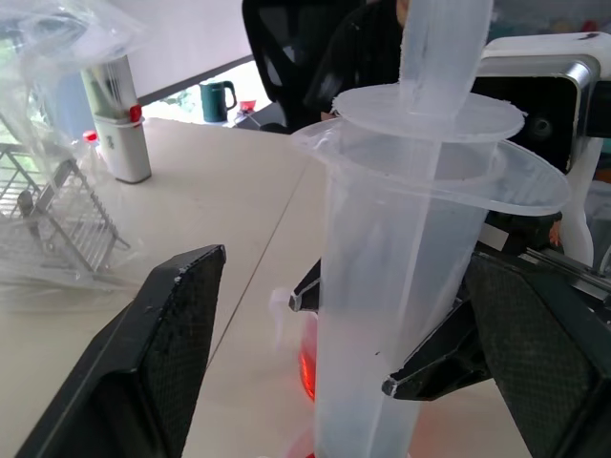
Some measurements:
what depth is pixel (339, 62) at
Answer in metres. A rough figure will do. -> Around 0.93 metres
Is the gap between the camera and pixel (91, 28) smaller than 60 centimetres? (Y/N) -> Y
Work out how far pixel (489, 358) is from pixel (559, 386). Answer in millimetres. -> Around 22 millimetres
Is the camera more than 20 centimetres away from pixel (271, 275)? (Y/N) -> Y
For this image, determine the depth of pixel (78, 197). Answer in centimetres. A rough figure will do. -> Around 34 centimetres
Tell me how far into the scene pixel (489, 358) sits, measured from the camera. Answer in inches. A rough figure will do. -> Around 3 inches
